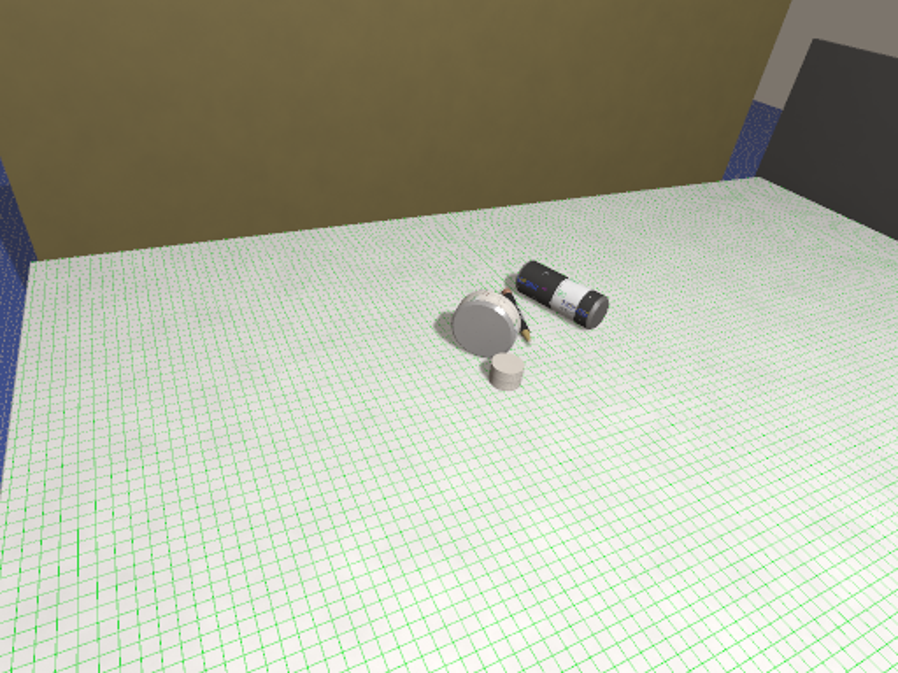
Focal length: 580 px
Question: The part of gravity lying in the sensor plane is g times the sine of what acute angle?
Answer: 54°.

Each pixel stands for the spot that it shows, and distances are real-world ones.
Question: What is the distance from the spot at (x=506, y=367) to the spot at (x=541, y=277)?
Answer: 20.0 cm.

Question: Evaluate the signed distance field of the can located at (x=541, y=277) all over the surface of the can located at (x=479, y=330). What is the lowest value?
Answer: 10.9 cm.

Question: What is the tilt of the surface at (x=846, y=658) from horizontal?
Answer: 0°.

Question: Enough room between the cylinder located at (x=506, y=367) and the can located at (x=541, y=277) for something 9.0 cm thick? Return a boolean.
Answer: True

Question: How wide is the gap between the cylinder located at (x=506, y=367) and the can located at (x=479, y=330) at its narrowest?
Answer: 0.8 cm.

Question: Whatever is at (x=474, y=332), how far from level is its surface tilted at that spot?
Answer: 90°.

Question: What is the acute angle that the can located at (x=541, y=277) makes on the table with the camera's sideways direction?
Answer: 44°.

